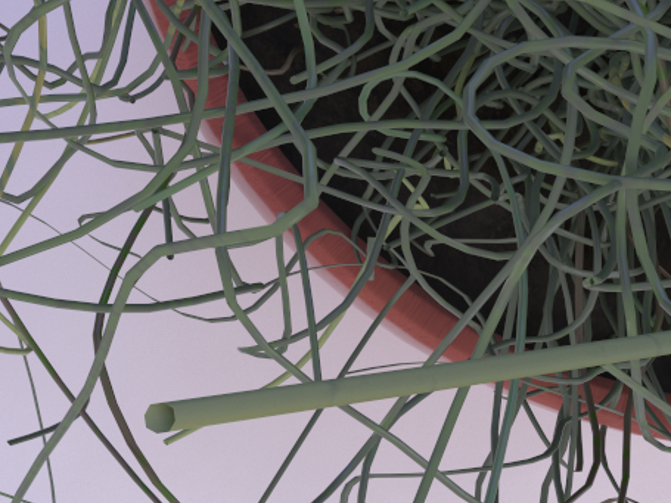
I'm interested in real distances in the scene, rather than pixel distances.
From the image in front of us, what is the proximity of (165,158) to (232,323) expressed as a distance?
5cm

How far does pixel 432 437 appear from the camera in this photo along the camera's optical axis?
336mm

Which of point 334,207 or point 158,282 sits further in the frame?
point 158,282

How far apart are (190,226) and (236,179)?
98 millimetres

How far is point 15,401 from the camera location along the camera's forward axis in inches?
12.8

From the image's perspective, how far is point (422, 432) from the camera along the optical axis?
1.10ft

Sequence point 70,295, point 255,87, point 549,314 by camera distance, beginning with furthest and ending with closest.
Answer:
point 70,295, point 255,87, point 549,314

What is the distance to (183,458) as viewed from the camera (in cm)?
33

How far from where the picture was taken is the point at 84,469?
33 cm

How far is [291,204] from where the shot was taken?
22cm

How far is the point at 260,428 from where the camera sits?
331 millimetres

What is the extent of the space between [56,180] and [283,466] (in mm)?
141

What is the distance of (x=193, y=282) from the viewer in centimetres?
33

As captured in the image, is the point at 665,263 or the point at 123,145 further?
the point at 123,145

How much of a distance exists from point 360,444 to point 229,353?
4cm

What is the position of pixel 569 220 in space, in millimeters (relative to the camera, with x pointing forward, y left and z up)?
(242, -42, 6)

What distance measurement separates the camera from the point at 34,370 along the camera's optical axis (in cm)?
32

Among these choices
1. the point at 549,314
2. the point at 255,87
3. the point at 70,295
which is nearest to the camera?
the point at 549,314

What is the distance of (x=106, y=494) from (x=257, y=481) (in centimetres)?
4

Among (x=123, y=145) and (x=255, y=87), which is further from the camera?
(x=123, y=145)

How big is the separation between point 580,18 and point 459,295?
0.18 feet

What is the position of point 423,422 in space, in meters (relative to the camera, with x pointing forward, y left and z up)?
(0.34, -0.02, -0.04)

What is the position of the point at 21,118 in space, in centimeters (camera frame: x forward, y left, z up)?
(32, 8, 3)
